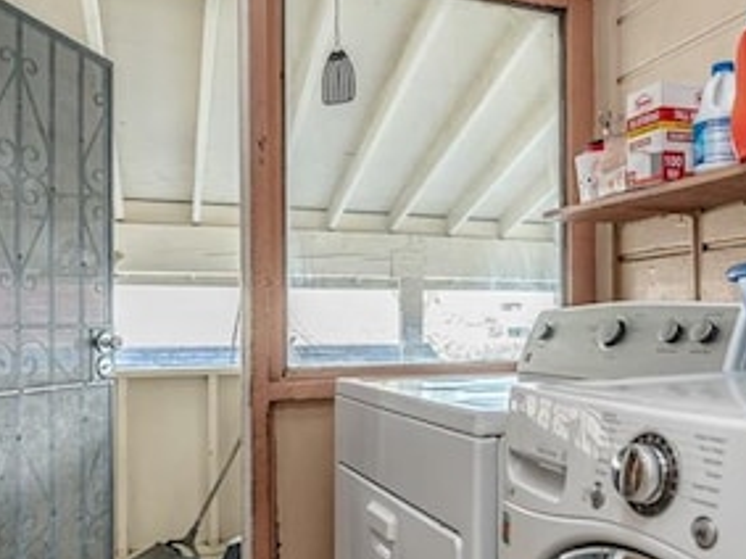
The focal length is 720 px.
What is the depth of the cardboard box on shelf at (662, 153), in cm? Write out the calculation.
Opposite edges: (657, 123), (657, 183)
Physical size ≈ 14.0 cm
Size in the image = 183 − 123 = 60 px
Depth = focal length × physical size ÷ size in the image = 720 × 14.0 ÷ 60 = 168.0 cm
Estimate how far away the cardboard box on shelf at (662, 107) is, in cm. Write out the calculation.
Opposite edges: (624, 110), (699, 100)
Physical size ≈ 17.8 cm
Size in the image = √((699 − 624)² + (110 − 100)²) = 76 px
Depth = focal length × physical size ÷ size in the image = 720 × 17.8 ÷ 76 = 168.6 cm
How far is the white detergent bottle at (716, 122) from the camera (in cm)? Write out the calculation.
Opposite edges: (713, 62), (713, 168)
Physical size ≈ 22.2 cm
Size in the image = 168 − 62 = 106 px
Depth = focal length × physical size ÷ size in the image = 720 × 22.2 ÷ 106 = 150.8 cm
